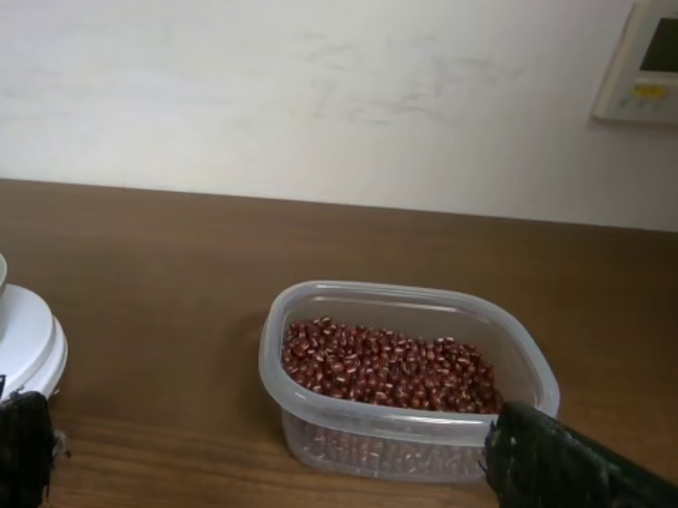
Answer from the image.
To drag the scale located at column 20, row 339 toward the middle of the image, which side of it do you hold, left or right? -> right
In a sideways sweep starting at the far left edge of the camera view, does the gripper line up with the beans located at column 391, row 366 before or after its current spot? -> after
